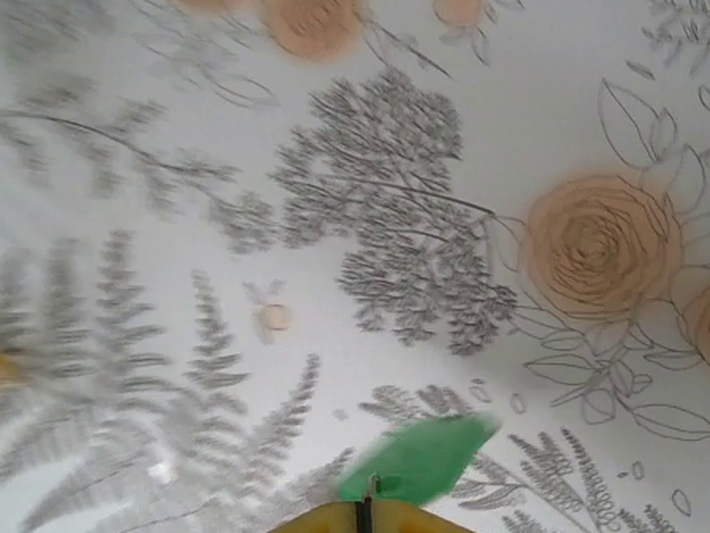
How far back from the lens is the green-headed key at (x=422, y=457)?
(1) 17 cm
(2) 9 cm
1

Looking at this photo, is the spot at (x=105, y=441) or the spot at (x=668, y=430) farther from where the picture was taken?
(1) the spot at (x=668, y=430)
(2) the spot at (x=105, y=441)
2

Camera distance of the spot at (x=694, y=299)?
(1) 25 cm
(2) 10 cm
(3) 38 cm
(4) 16 cm
4

How far is it from the green-headed key at (x=422, y=457) over to the spot at (x=694, y=226)?
(1) 9 cm
(2) 3 cm
(3) 2 cm
(4) 5 cm
1

At what distance from the camera does the spot at (x=520, y=313) appear?
(1) 25 cm
(2) 17 cm
2

how far away is the spot at (x=694, y=226) from the camera in this shot
(1) 44 cm
(2) 72 cm
(3) 27 cm
(4) 16 cm
4

